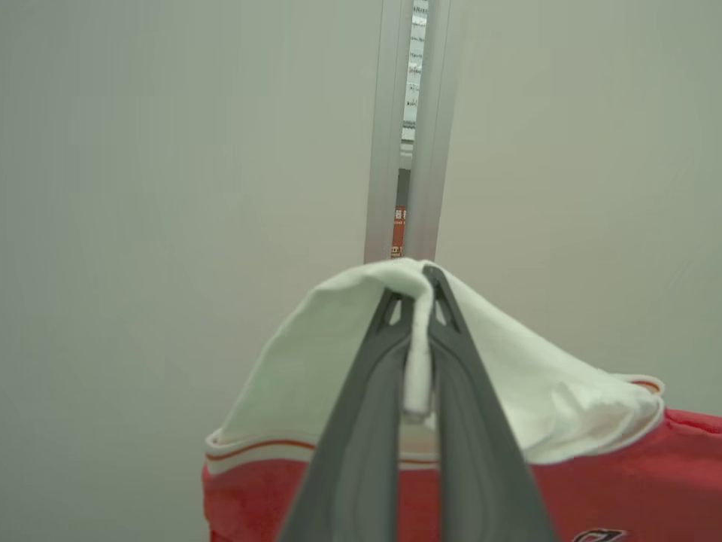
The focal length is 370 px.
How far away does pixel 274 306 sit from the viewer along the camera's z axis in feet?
1.293

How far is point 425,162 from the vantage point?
1.224ft

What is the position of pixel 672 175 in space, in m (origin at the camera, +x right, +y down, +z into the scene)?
(0.392, -0.120, 0.401)

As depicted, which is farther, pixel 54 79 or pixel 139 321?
pixel 139 321

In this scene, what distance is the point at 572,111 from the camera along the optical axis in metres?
0.371

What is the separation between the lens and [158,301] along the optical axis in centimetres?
37.2

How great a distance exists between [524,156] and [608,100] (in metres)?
0.116

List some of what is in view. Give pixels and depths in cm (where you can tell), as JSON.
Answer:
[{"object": "garment", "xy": [675, 482]}, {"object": "metal post", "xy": [432, 131], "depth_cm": 35.8}]

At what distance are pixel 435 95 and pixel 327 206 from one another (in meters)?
0.154

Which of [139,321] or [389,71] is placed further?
[139,321]

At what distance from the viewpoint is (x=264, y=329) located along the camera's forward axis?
1.311ft

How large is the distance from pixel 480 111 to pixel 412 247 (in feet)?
0.528

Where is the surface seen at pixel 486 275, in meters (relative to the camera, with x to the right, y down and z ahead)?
(0.155, 0.006, 0.431)

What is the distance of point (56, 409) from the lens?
15.09 inches

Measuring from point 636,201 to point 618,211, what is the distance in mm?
24

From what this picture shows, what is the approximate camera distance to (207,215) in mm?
357

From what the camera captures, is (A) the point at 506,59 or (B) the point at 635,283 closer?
(A) the point at 506,59

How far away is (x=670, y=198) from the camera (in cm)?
40.9
